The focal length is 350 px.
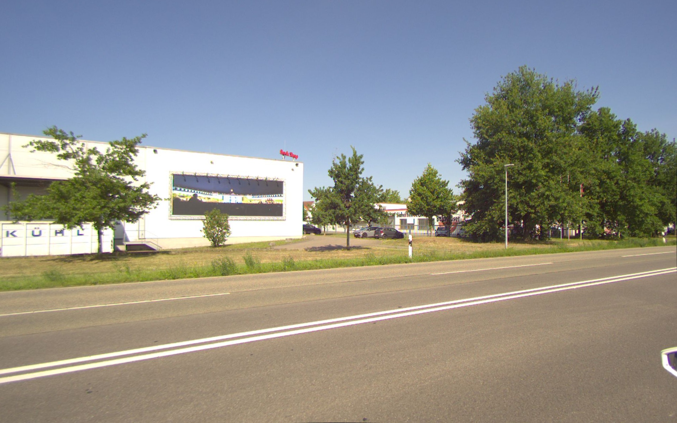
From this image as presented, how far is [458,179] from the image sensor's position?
1407 inches

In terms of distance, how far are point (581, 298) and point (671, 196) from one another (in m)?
53.8

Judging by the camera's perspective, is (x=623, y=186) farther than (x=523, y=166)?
Yes

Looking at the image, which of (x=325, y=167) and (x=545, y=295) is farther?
(x=325, y=167)

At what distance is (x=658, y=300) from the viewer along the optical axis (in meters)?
6.36

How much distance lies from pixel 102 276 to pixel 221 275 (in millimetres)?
2955

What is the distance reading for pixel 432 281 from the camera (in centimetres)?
810

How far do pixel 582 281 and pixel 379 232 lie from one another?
32541mm

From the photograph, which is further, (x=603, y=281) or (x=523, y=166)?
(x=523, y=166)

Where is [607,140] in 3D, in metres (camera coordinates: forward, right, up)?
(38.89, 29.78, 7.87)

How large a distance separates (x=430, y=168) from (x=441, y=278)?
92.7 feet

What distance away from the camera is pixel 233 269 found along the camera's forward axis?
34.9 ft

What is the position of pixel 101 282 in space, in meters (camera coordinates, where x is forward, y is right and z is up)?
(8.85, -6.12, -1.67)

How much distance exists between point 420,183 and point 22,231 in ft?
107

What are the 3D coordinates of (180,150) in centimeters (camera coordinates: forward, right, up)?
(3401, -1578, 601)

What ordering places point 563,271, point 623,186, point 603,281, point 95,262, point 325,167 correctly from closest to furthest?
point 603,281 < point 563,271 < point 95,262 < point 325,167 < point 623,186

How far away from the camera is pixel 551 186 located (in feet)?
95.0

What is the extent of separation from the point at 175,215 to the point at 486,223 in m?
29.1

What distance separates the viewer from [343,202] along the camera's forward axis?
22557 mm

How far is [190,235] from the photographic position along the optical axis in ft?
113

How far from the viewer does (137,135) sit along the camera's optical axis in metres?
16.4

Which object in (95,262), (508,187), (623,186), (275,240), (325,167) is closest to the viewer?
(95,262)

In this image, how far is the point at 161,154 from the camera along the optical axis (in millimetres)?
33191
